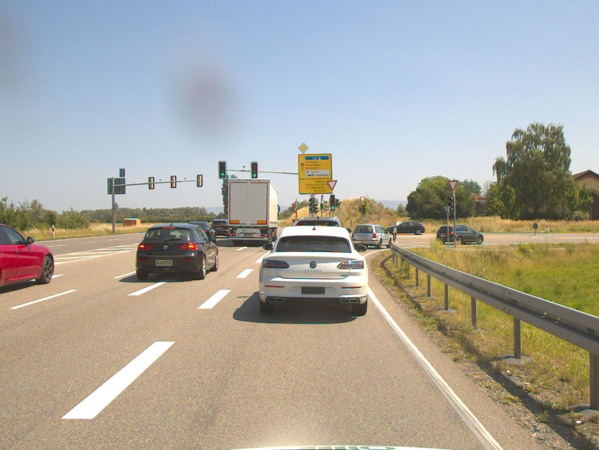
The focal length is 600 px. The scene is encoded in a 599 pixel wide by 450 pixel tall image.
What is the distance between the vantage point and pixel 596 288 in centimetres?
2777

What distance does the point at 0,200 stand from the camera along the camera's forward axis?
4678 centimetres

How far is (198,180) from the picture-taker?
70.0 metres

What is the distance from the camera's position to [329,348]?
7.40 meters

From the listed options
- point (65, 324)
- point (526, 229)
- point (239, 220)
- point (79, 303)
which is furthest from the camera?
point (526, 229)

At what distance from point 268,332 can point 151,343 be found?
169 centimetres

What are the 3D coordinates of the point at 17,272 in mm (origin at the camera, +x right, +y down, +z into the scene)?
(-6104, 988, 13272)

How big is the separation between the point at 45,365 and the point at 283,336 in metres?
2.98

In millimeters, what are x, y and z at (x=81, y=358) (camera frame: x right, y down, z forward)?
(-2453, 1431, 6883)

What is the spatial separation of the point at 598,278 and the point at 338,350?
29014 mm

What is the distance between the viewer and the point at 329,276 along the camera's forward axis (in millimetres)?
9274

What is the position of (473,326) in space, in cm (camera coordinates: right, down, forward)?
(259, 143, 892)

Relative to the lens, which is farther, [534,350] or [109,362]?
[534,350]

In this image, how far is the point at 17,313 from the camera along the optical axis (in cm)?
1037

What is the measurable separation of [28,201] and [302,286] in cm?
4950

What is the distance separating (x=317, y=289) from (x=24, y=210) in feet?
161

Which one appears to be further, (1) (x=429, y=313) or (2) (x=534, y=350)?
(1) (x=429, y=313)

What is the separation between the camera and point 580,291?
1012 inches

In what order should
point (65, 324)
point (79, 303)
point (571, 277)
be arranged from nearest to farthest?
point (65, 324) < point (79, 303) < point (571, 277)

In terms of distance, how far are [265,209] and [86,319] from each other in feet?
89.3

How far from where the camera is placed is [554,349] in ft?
25.2

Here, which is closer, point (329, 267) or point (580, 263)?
point (329, 267)

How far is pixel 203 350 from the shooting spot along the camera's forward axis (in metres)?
7.32
